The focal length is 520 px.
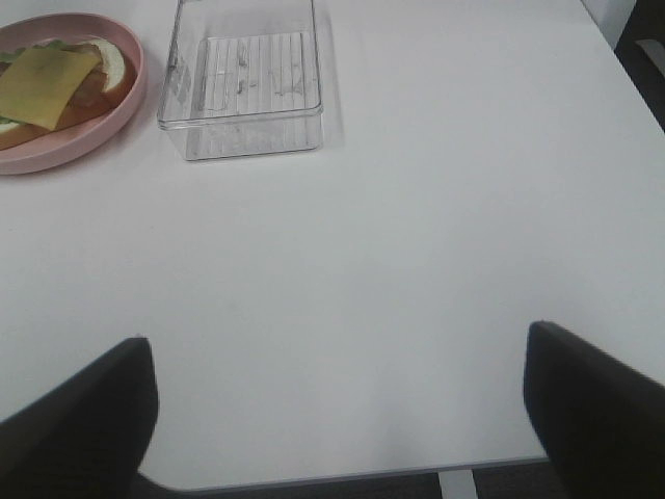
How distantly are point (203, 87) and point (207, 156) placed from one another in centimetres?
9.6

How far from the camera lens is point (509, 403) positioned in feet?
1.045

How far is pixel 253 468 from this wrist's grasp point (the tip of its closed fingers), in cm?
22.1

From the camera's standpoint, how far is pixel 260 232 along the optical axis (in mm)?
402

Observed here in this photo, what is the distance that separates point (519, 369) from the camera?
0.330 meters

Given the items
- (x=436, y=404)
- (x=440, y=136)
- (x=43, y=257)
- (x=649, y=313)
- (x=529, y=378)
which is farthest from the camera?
(x=440, y=136)

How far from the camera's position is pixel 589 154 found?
16.71 inches

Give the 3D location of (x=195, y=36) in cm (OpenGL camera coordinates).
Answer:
(-14.0, 19.9, -53.4)

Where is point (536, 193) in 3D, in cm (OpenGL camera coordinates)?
(15.8, 2.9, -40.5)

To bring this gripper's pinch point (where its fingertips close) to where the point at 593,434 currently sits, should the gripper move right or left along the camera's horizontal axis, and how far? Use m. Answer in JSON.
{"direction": "right", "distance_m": 0.047}

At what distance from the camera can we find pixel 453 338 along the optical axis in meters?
0.344

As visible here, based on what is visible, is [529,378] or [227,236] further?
[227,236]

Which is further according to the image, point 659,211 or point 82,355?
point 659,211

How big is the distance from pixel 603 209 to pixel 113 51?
1.499 feet

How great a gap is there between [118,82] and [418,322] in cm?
34.7

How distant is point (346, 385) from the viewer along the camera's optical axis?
13.02 inches

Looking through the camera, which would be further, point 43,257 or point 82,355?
point 43,257

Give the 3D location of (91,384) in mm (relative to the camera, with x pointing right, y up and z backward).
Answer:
(-43, -27, -94)

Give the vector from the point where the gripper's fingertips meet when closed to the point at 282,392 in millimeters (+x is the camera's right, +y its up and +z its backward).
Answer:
(-32, -71, -210)

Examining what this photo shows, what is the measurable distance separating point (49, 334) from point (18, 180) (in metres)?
0.159

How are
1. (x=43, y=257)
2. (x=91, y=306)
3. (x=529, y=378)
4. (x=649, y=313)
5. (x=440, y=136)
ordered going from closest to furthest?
(x=529, y=378) → (x=649, y=313) → (x=91, y=306) → (x=43, y=257) → (x=440, y=136)

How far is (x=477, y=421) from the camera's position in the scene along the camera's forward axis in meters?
0.314

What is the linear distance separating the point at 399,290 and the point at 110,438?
0.282 m

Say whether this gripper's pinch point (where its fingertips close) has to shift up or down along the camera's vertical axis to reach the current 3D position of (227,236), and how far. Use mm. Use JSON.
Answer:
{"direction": "up", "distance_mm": 28}

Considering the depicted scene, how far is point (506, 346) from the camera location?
0.338m

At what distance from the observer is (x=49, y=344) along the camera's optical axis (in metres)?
0.360

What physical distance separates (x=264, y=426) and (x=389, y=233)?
0.534ft
